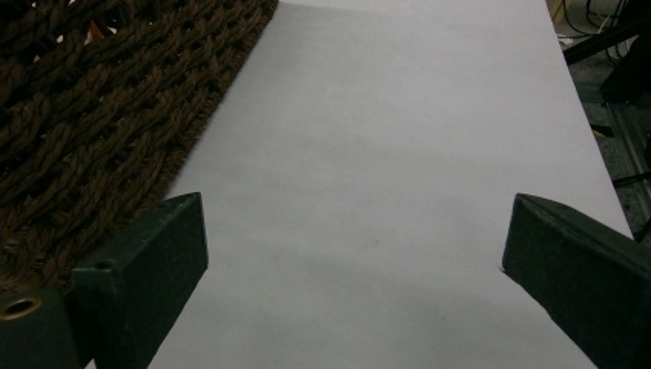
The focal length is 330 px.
[INFO] viewer distance to the point at column 579, row 245: 6.7 cm
[INFO] the point at column 459, row 299 or the point at column 246, row 162 in front: The point at column 459, row 299
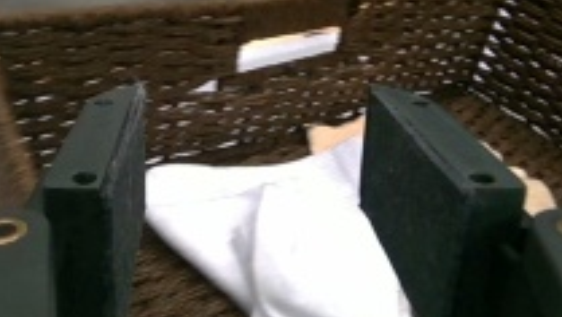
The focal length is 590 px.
[INFO] viewer distance to the point at column 461, row 267: 7.9 cm
[INFO] the point at column 418, row 210 or the point at column 176, row 315 in front: The point at column 418, row 210
